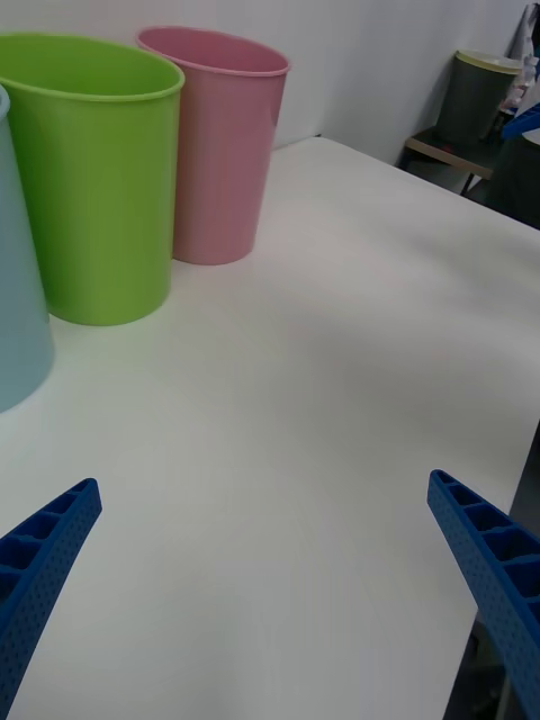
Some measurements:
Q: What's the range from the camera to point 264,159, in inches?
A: approx. 19.9 in
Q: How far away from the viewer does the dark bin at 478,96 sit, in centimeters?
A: approx. 136.4 cm
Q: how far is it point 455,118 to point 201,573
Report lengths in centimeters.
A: approx. 162.1 cm
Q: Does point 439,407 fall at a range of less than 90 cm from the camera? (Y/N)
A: Y
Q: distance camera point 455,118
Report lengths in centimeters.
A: approx. 144.1 cm
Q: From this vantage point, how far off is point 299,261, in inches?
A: approx. 23.9 in
